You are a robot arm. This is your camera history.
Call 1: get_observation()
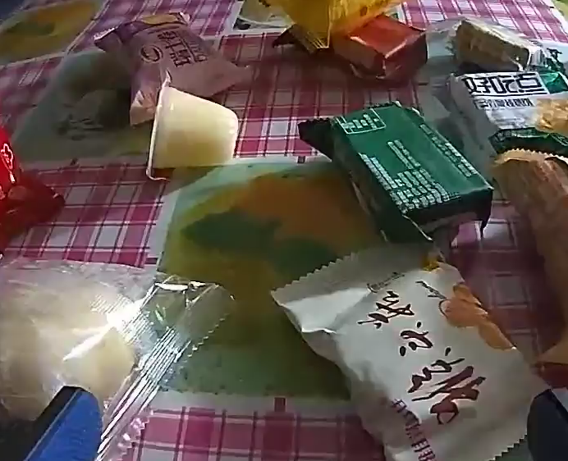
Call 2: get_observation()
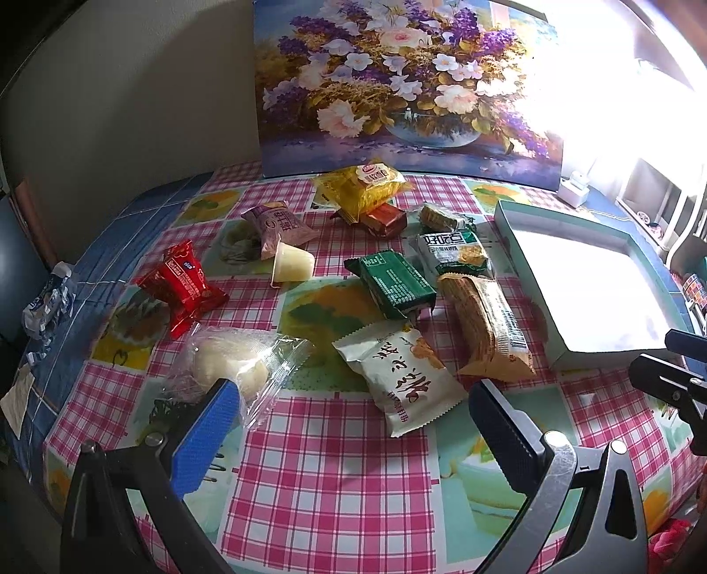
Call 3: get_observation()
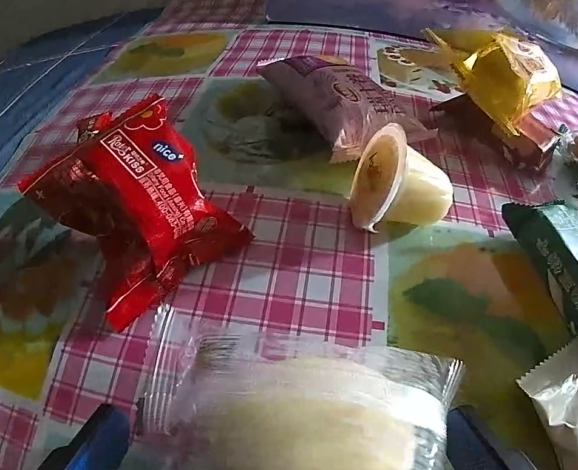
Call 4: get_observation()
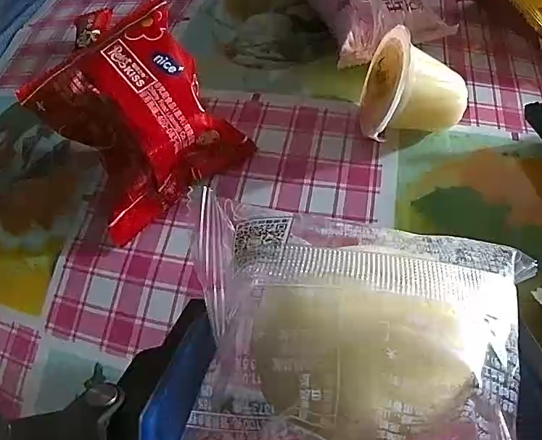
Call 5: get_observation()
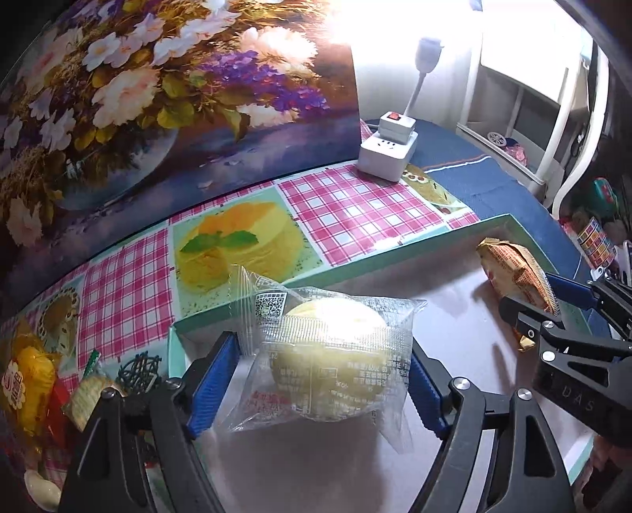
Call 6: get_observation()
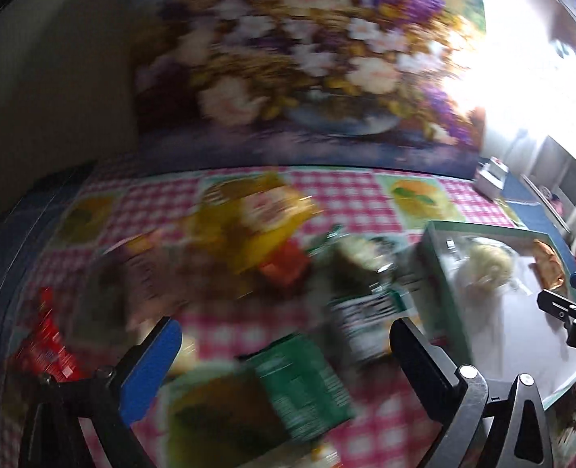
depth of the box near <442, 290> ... 0.20 m.
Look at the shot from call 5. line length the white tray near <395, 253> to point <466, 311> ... 0.07 m.
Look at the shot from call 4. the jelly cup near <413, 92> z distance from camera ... 0.16 m.
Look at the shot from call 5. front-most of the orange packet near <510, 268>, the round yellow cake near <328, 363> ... The round yellow cake.
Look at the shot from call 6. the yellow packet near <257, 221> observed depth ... 0.18 m.
